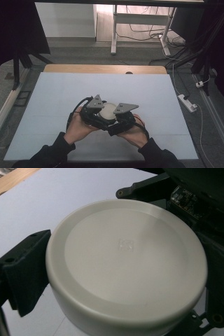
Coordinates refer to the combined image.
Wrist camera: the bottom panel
The spot at pixel 51,277 lies at roughly 6.5 centimeters from the camera.
The distance from the round white container @ 125,266 to the spot at pixel 83,286 is 2.0 centimeters.
The spot at pixel 119,247 and the spot at pixel 40,218 sit about 29.7 centimeters from each other.
Of the spot at pixel 40,218 and the round white container @ 125,266, the one sitting further away is the spot at pixel 40,218.
Between the spot at pixel 38,182 and the spot at pixel 54,180, the distance is 4.3 centimeters.
A string stretched from the spot at pixel 51,277 to the spot at pixel 90,217 would measure 3.9 centimeters.
